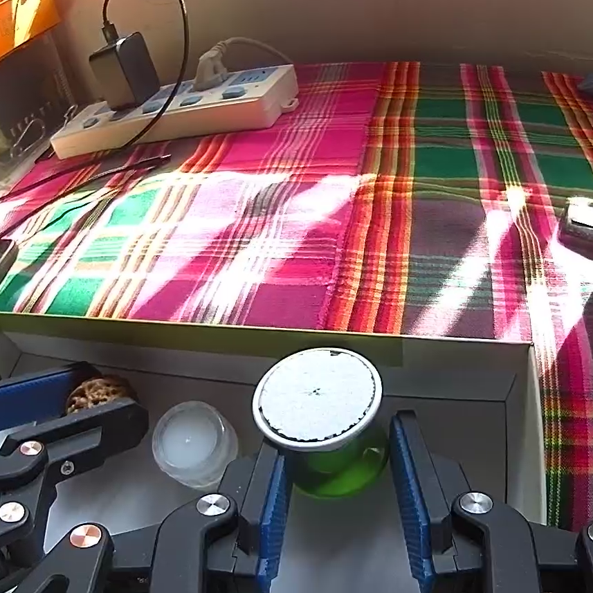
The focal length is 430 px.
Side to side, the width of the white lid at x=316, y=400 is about 34 mm.
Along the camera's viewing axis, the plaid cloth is 207 mm out.
